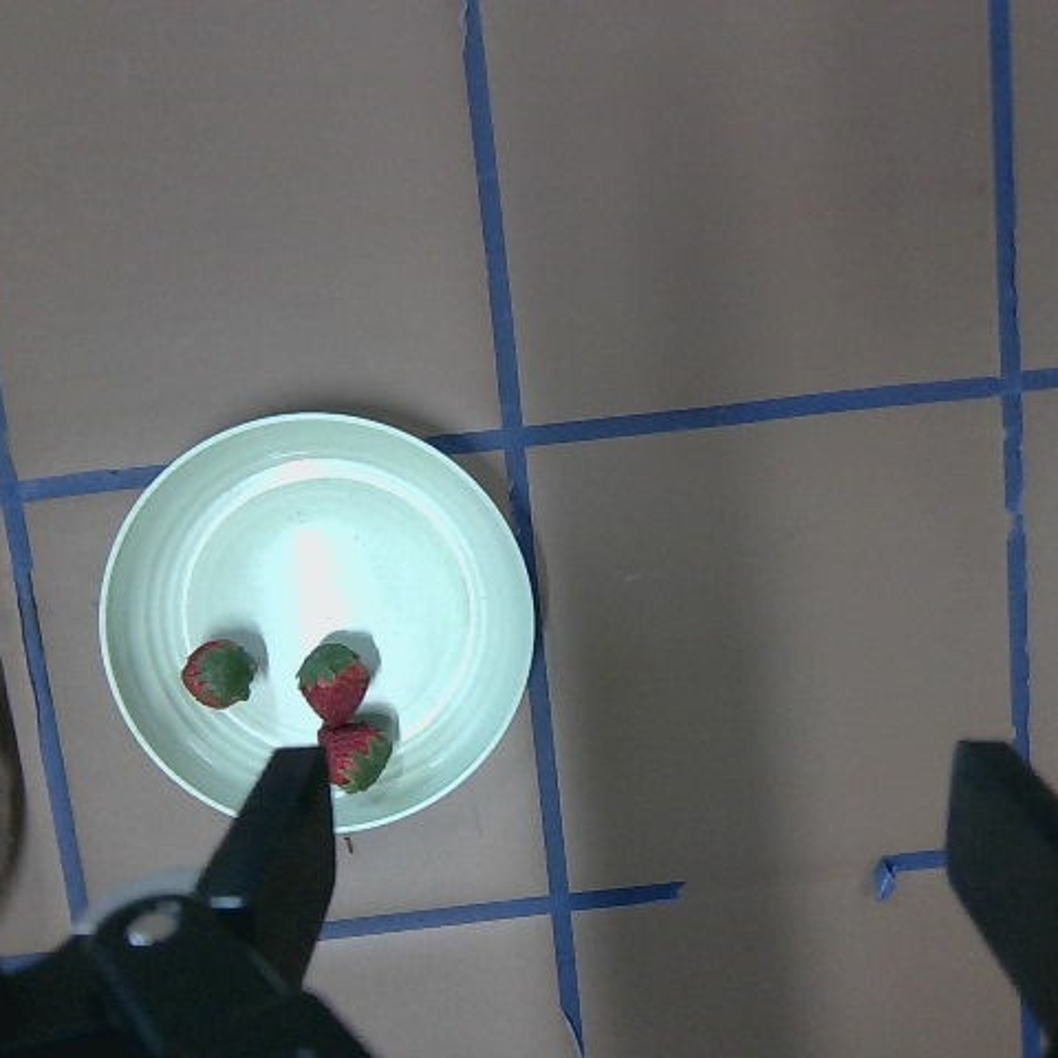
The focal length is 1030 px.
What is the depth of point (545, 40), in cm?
46.3
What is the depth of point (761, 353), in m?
0.486
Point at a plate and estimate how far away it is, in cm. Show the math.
Pixel: (298, 530)
Edges: (101, 585), (530, 653)
Span in the image = sqrt((530 - 101)^2 + (653 - 585)^2) = 434 px
Real span: about 19.7 cm
Distance from the camera = focal length * real span / span in the image = 1030 * 19.7 / 434 = 46.8 cm
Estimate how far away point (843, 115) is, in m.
0.472
